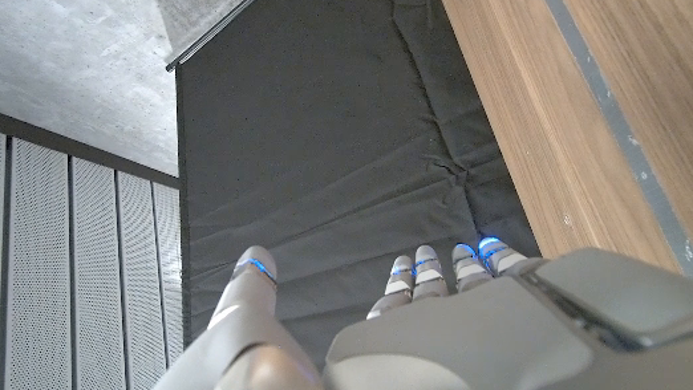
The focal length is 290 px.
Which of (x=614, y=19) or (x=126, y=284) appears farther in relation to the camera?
(x=126, y=284)

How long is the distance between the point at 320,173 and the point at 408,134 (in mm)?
224

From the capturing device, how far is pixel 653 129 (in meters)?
0.182

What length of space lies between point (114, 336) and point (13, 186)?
665 mm

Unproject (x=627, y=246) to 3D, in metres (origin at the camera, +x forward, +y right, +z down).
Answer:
(0.232, 0.224, 0.038)

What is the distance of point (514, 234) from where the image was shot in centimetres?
52.1

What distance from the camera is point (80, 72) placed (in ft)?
3.767

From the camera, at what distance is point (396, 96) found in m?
0.687

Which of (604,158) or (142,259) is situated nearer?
(604,158)

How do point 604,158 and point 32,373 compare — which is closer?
point 604,158

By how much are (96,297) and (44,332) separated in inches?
8.30

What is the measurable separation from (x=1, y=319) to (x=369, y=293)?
50.39 inches

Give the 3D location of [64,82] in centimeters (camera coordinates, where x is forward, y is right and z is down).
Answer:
(117.2, -108.4, -39.1)

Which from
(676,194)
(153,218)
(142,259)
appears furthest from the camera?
(153,218)

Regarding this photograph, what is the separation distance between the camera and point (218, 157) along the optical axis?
902 mm

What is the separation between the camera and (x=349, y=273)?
2.104ft

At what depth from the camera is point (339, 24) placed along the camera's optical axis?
80.8 cm

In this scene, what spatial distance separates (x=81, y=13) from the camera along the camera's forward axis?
3.225 feet

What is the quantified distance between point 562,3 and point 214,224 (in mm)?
829

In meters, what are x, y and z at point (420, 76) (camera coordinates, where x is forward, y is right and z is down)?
(0.671, 0.162, -0.237)

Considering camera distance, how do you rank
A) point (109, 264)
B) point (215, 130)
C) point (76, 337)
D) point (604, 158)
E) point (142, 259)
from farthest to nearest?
point (142, 259) → point (109, 264) → point (76, 337) → point (215, 130) → point (604, 158)

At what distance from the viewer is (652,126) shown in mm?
183

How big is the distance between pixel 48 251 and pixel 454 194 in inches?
60.09
